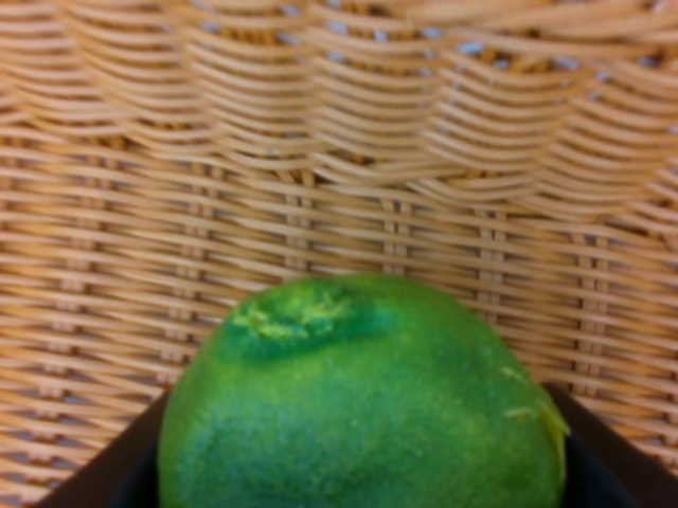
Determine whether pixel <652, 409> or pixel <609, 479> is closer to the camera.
Closer: pixel <609, 479>
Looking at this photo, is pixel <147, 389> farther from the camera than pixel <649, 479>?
yes
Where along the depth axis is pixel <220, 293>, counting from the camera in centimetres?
It's about 16.3 centimetres away.
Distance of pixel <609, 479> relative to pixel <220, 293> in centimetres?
I'd say 9.9 centimetres.
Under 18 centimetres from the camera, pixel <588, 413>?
yes
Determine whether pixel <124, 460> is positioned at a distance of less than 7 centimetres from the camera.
no
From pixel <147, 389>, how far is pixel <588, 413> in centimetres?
About 10.5 centimetres.
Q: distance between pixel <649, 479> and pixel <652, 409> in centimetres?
Best guess: 8.1 centimetres.
